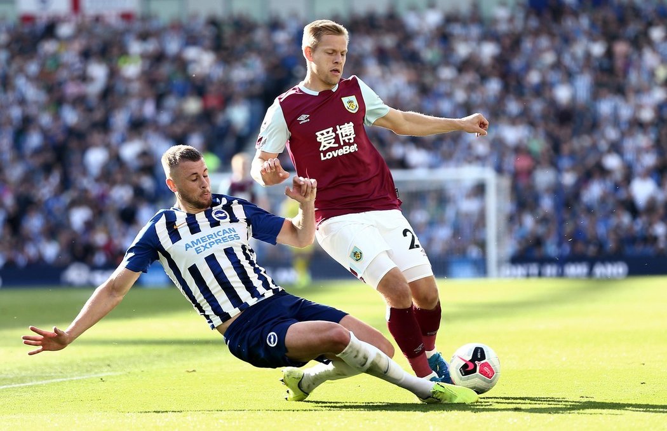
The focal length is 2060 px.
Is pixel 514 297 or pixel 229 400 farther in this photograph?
pixel 514 297

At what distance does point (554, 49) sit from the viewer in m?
53.1

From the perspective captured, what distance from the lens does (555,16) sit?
55469 millimetres

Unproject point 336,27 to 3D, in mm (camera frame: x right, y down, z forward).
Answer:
(20, -1293, 14203)

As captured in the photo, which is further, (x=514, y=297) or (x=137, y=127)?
(x=137, y=127)

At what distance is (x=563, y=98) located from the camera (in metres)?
50.6

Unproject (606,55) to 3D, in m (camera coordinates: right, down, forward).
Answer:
(6.96, -4.07, 52.53)

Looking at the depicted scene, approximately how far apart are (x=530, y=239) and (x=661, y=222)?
2872 mm

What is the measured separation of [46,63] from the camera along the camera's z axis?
57937mm

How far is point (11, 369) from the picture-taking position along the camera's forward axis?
59.1 ft

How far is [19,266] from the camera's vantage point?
47.4m

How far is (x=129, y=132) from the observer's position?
53.1 m

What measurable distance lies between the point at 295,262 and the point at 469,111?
26.2 ft

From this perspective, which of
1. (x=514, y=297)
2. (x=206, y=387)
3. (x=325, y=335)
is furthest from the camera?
(x=514, y=297)

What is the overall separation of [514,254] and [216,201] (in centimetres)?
3086

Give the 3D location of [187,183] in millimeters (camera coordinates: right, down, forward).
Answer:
(-905, -198, 12750)

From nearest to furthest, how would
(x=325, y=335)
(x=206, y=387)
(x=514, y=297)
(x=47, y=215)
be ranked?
(x=325, y=335)
(x=206, y=387)
(x=514, y=297)
(x=47, y=215)

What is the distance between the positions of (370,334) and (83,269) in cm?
3476

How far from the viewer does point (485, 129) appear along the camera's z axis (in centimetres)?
1543

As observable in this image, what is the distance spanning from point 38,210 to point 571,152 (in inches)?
514

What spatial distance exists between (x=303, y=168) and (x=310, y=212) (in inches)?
74.9

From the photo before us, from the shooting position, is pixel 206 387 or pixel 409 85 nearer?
pixel 206 387

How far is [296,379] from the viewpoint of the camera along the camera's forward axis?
43.8ft
